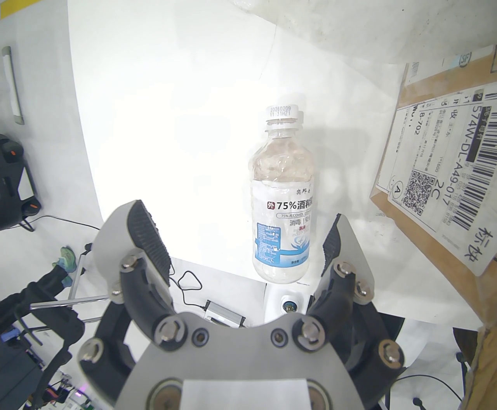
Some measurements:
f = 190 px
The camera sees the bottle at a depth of 16.3 centimeters.
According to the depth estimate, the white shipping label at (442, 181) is 10.1 centimeters from the camera.
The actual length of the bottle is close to 17.3 centimeters.
